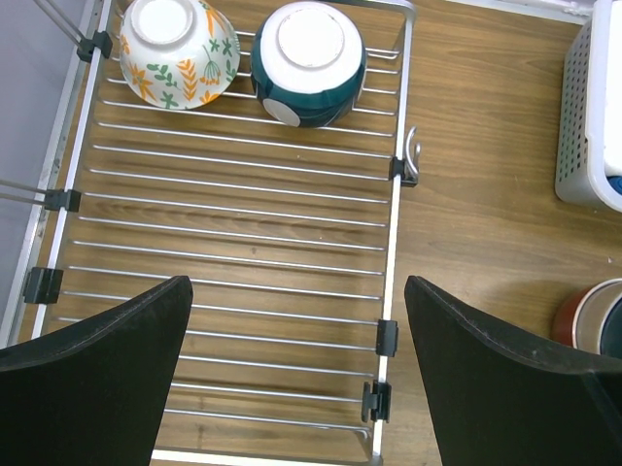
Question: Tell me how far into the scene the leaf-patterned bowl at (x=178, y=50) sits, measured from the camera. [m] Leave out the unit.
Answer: 0.34

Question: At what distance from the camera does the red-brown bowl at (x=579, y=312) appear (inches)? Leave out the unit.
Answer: 14

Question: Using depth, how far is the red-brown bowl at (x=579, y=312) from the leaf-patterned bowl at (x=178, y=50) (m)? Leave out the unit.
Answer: 0.44

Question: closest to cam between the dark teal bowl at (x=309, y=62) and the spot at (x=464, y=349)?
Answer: spot at (x=464, y=349)

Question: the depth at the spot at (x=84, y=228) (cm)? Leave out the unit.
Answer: 40

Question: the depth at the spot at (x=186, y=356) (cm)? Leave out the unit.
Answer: 39

